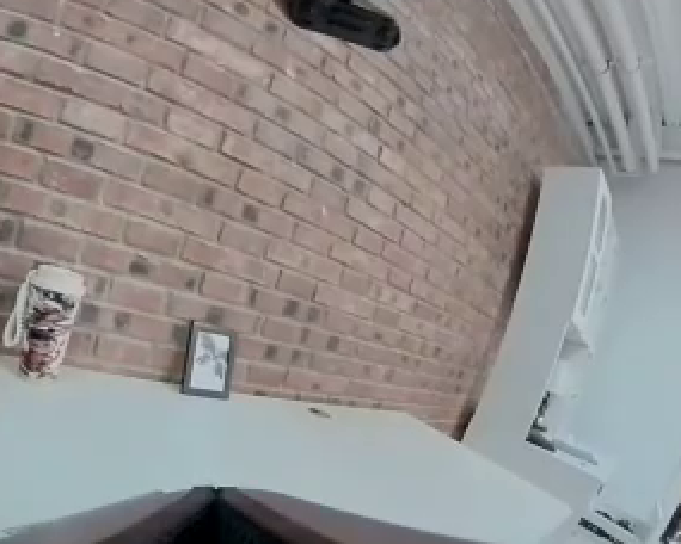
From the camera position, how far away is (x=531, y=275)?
1550 mm

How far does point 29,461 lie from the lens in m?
0.244

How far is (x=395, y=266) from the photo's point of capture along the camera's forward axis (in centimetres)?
108.1

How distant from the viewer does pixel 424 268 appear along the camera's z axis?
1.179 metres

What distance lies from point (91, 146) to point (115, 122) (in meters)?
0.061

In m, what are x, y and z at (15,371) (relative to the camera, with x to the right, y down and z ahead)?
(-0.497, 0.149, 0.395)

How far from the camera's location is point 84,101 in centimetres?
48.6

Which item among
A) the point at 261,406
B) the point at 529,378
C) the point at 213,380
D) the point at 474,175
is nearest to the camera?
the point at 213,380

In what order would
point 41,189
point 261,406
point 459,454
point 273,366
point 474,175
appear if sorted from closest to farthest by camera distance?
point 41,189
point 261,406
point 273,366
point 459,454
point 474,175

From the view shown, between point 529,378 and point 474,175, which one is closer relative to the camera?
point 474,175

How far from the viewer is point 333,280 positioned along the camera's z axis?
36.35 inches

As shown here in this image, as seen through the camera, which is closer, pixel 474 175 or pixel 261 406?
pixel 261 406

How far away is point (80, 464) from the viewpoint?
28.6cm

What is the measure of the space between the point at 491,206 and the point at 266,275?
1.007 m

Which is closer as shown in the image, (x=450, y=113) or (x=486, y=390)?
(x=450, y=113)

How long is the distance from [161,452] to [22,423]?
187mm

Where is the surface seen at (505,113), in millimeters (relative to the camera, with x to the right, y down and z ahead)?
(672, -620, 1442)

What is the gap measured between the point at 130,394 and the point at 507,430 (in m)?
1.440

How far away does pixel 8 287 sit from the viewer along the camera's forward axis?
16.80 inches

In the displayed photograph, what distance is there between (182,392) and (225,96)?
59.7cm

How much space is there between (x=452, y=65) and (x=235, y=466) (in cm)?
129.9

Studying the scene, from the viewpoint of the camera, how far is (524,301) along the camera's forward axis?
154.1 centimetres

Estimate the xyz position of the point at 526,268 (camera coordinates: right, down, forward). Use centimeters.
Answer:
(78.8, -2.7, 157.0)
